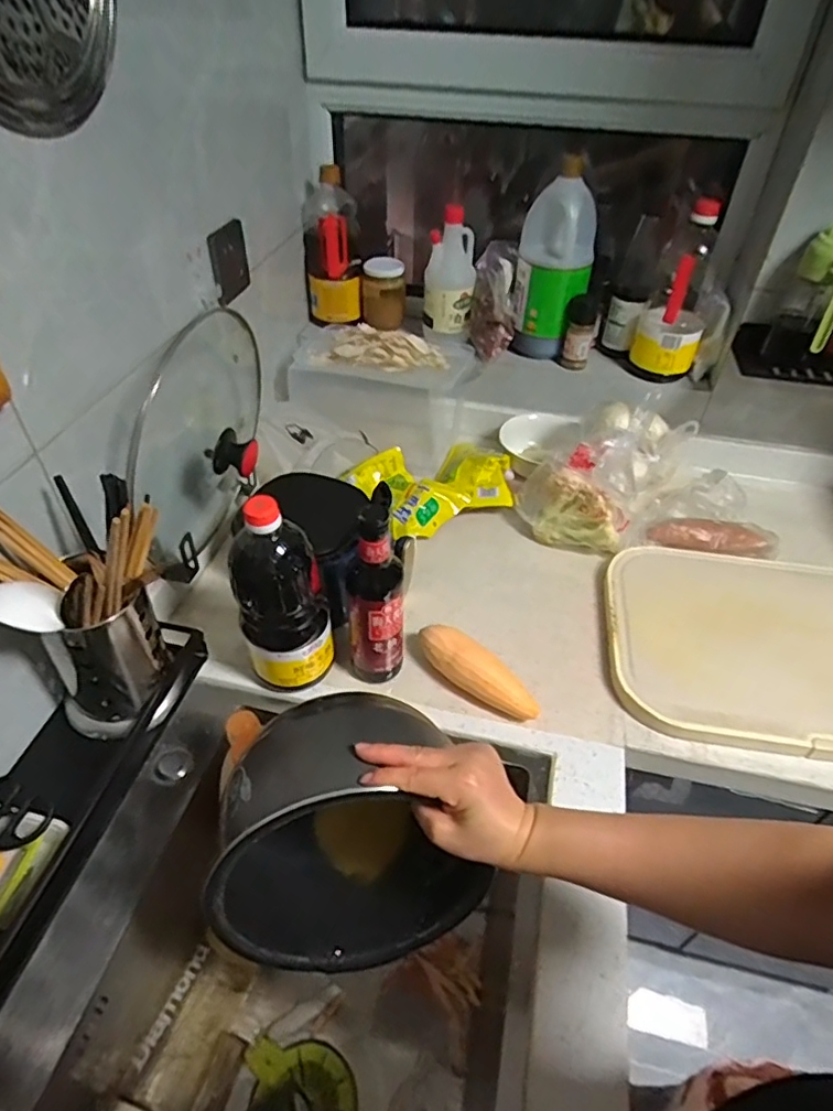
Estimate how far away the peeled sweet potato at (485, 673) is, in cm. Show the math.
Edge pixels: (419, 631), (537, 716)
Actual size ≈ 17.6 cm
Size in pixels = √((537 - 419)² + (716 - 631)²) = 145 px
Focal length ≈ 620 px
Distance from the camera = focal length · actual size / size in pixels = 620 · 17.6 / 145 = 75.3 cm
